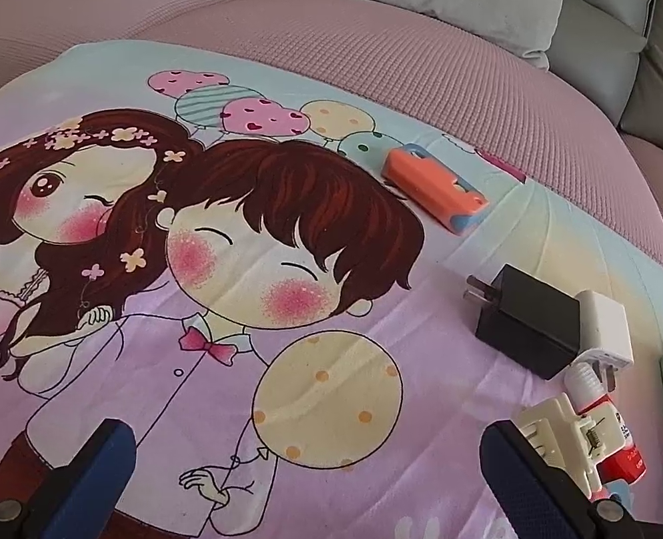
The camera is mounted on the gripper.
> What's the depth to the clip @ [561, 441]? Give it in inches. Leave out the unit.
5.4
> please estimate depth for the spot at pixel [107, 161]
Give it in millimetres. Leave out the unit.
215
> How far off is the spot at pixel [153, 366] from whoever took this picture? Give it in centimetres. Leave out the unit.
15.7
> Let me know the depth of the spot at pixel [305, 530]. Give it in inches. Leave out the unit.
5.1
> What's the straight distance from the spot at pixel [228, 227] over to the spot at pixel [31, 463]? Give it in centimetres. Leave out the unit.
14.7
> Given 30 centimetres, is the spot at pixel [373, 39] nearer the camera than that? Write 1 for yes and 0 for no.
0
